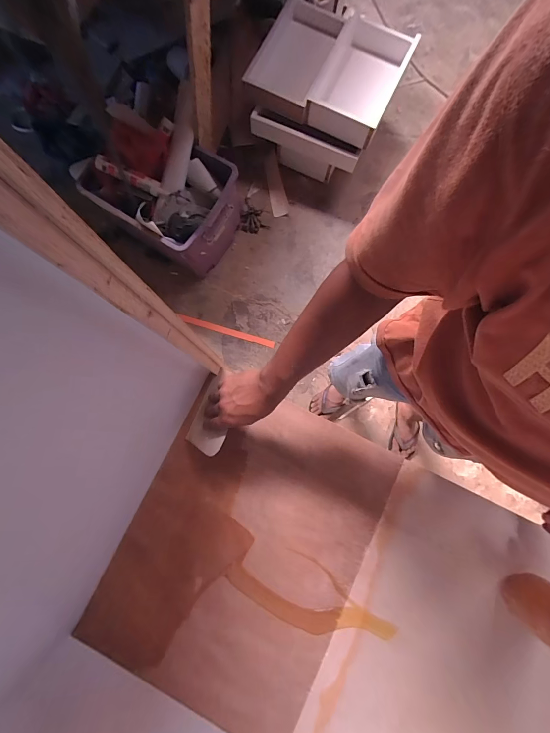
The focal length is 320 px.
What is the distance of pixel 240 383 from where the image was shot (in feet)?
1.679

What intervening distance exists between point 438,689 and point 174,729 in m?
0.450

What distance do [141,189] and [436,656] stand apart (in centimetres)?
148.0

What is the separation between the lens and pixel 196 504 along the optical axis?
608mm

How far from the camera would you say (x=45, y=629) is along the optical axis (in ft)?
1.784

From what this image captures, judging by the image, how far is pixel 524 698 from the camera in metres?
0.570

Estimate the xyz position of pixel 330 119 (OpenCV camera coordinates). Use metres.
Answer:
(0.204, -0.912, 1.141)

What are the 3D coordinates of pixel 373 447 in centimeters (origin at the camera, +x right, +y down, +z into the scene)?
(19.1, 15.6, 62.2)

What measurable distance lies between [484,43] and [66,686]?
2400 millimetres

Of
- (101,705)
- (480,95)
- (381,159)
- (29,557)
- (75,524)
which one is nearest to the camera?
(480,95)

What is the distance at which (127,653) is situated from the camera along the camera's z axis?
56.6 cm

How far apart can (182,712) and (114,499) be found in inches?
15.50

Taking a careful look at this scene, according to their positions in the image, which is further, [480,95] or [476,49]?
[476,49]

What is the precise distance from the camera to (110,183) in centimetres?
108.7

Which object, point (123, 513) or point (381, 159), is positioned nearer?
point (123, 513)

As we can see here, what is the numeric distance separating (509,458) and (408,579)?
401mm

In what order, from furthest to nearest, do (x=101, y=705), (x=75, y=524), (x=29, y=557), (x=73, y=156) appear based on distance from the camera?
(x=73, y=156)
(x=75, y=524)
(x=29, y=557)
(x=101, y=705)

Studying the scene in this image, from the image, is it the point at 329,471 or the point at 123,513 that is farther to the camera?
the point at 123,513

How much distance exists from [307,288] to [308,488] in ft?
3.151

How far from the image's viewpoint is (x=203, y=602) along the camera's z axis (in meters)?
0.577

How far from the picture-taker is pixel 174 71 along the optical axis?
153.3 centimetres

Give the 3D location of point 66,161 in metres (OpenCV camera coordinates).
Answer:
(-1.103, -1.089, 1.609)

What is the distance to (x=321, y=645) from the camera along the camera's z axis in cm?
57.3
